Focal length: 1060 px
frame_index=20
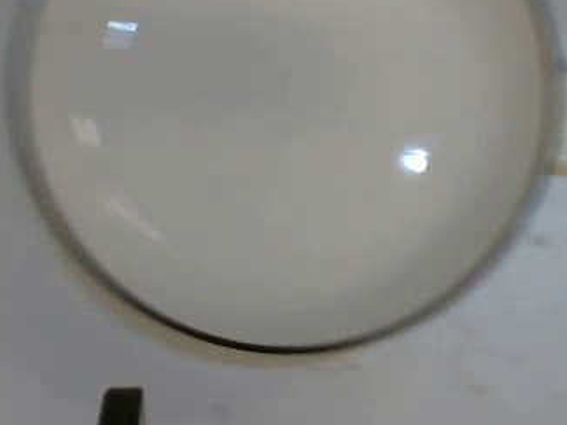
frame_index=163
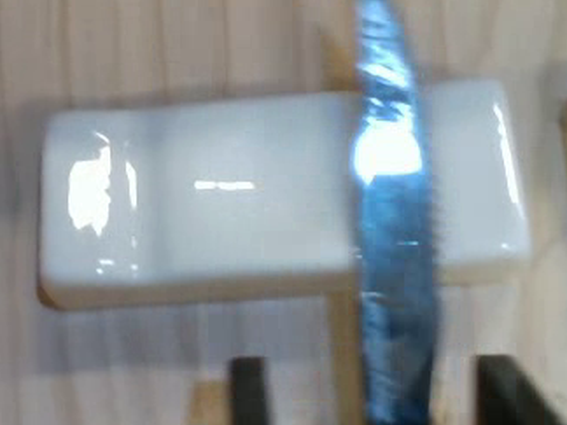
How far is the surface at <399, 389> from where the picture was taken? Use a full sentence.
From the lens, the surface at <399, 389> is about 22.6 centimetres away.
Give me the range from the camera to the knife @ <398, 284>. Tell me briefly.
The knife @ <398, 284> sits 22.7 centimetres from the camera.
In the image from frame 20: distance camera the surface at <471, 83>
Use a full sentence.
The distance from the camera to the surface at <471, 83> is 38.4 centimetres.
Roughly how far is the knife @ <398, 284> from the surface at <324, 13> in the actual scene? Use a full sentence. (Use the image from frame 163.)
The vector from the knife @ <398, 284> to the surface at <324, 13> has a length of 7.4 centimetres.
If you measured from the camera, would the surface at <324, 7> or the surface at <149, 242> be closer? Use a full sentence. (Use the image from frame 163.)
When the surface at <324, 7> and the surface at <149, 242> are compared by distance to the camera, the closer is the surface at <149, 242>.
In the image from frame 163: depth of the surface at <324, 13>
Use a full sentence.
From the lens, the surface at <324, 13> is about 26.1 centimetres away.
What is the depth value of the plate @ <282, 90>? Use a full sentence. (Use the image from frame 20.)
The z-distance from the camera to the plate @ <282, 90> is 39.1 centimetres.
